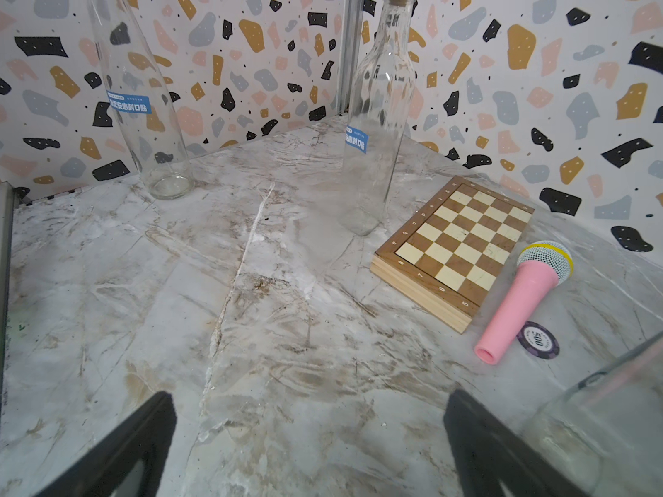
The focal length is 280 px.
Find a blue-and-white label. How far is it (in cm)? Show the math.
Pixel: (135, 104)
Edges: (109, 100), (150, 106)
Apparent size = sqrt((150 - 109)^2 + (106 - 100)^2) = 41 px
Real size: about 4.9 cm
Distance = focal length * real size / apparent size = 280 * 4.9 / 41 = 33.5 cm
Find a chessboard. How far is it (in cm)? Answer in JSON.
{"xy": [442, 257], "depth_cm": 33.3}
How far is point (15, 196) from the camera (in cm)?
46.8
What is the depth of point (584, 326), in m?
0.310
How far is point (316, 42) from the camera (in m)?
0.635
